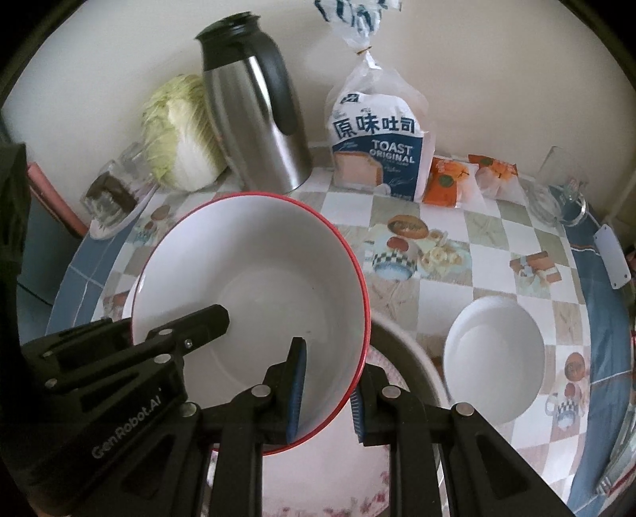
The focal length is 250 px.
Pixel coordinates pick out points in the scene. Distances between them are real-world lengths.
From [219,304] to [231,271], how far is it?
2.2cm

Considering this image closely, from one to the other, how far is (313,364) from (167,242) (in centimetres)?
10.4

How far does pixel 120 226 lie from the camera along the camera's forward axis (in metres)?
0.38

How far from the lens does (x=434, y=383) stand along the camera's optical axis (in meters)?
0.16

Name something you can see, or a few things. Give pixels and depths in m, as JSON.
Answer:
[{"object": "floral-patterned plate", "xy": [318, 489], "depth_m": 0.146}]

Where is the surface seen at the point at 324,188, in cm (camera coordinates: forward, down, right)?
(34.5, -13.6, 0.4)

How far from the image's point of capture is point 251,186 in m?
0.34

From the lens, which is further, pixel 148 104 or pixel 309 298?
pixel 148 104

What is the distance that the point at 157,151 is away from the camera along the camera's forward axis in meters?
0.27

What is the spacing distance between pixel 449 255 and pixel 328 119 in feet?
0.72

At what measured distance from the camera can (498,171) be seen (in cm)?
27.6

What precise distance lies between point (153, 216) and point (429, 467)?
0.52 meters

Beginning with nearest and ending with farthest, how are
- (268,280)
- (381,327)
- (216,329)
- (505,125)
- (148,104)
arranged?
(216,329)
(268,280)
(381,327)
(148,104)
(505,125)

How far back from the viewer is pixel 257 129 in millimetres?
259

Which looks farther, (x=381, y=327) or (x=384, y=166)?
(x=384, y=166)

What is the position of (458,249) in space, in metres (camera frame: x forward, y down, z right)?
(0.268, -0.038, 0.170)

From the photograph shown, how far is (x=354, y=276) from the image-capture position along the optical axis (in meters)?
0.09

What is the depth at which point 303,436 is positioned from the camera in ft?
0.26
